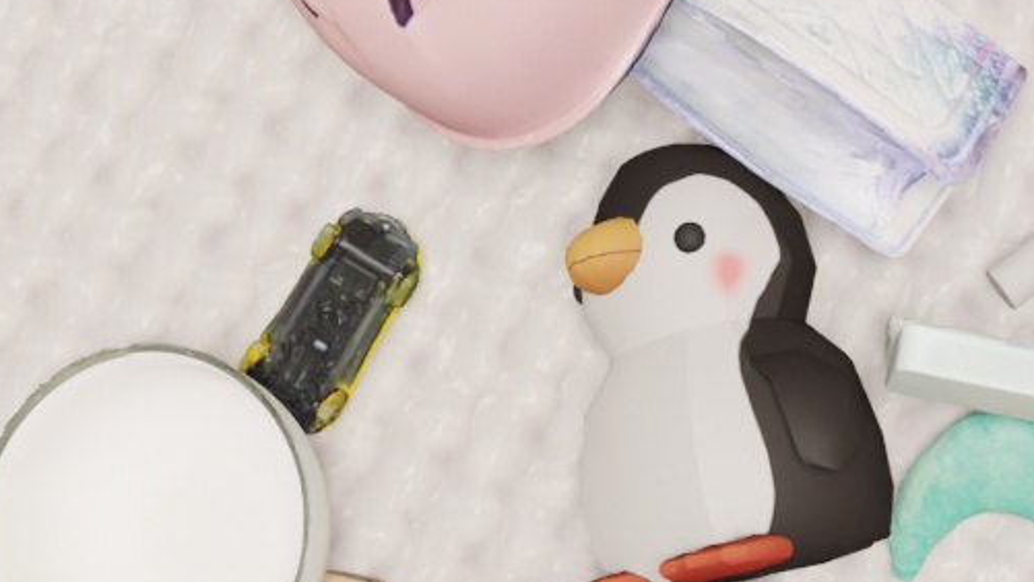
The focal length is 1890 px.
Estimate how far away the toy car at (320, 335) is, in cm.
83.4
